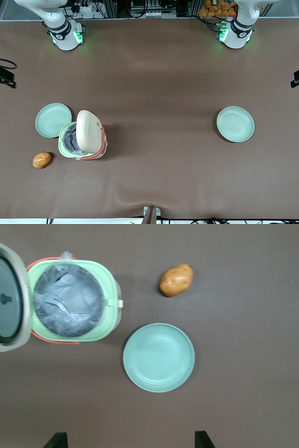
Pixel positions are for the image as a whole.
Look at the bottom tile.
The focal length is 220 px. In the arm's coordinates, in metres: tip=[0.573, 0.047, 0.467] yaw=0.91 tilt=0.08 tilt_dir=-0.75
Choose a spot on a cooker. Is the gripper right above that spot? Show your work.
Cooker: at (72, 300)
Where the gripper would land: (145, 341)
Offset right in the picture ≈ -0.137 m
Offset up in the picture ≈ 0.108 m
Picture right, in the arm's axes = (cos(yaw), sin(yaw)) = (cos(0.91), sin(0.91)) = (0.614, 0.790)
Picture up, in the arm's axes = (-sin(yaw), cos(yaw)) = (-0.790, 0.614)
Move = offset right × picture right + offset up × picture up = -0.137 × (0.614, 0.790) + 0.108 × (-0.790, 0.614) = (-0.169, -0.042) m
New position = tip + move = (0.573, 0.047) + (-0.169, -0.042) = (0.404, 0.005) m
Length of the move = √((-0.169)² + (-0.042)²) = 0.174 m
Lined up (within 0.02 m)? 0.174 ≥ 0.02, so no
